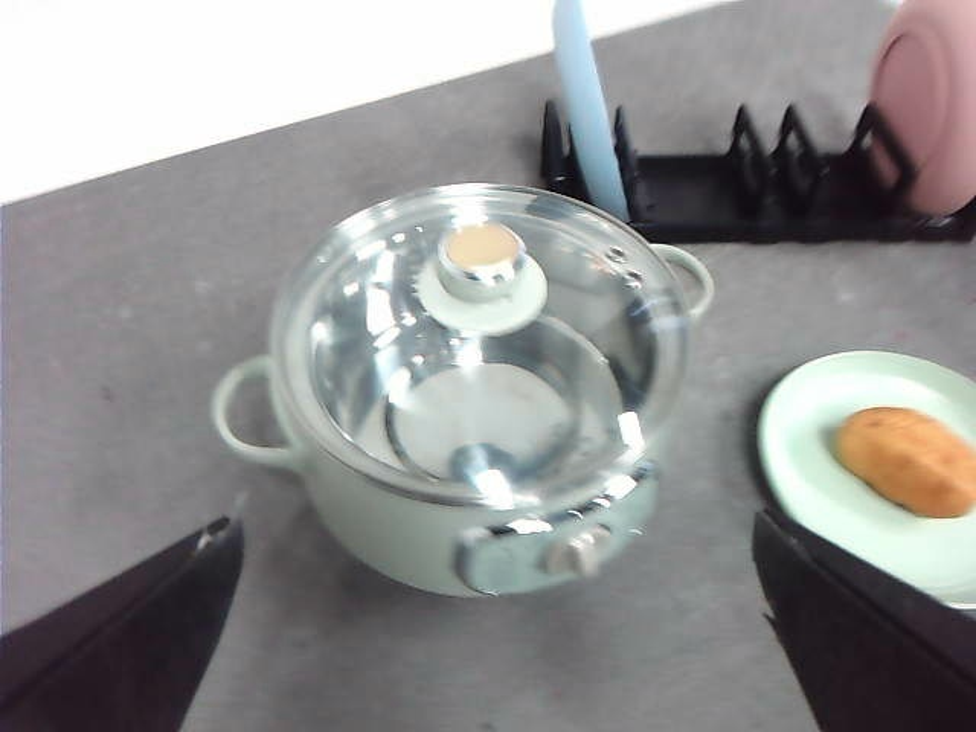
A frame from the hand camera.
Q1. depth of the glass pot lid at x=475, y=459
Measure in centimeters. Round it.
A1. 47 centimetres

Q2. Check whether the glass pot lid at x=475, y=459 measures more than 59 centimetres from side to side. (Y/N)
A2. N

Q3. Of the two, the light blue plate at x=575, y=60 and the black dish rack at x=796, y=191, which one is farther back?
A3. the black dish rack

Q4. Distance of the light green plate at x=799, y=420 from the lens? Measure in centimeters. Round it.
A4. 54 centimetres

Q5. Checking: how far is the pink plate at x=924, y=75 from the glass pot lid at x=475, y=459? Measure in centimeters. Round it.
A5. 49 centimetres

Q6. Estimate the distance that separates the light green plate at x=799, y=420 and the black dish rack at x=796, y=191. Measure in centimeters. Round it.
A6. 24 centimetres

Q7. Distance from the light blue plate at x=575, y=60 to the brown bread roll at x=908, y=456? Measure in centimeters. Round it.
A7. 36 centimetres

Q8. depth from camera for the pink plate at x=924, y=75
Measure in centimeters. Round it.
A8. 58 centimetres

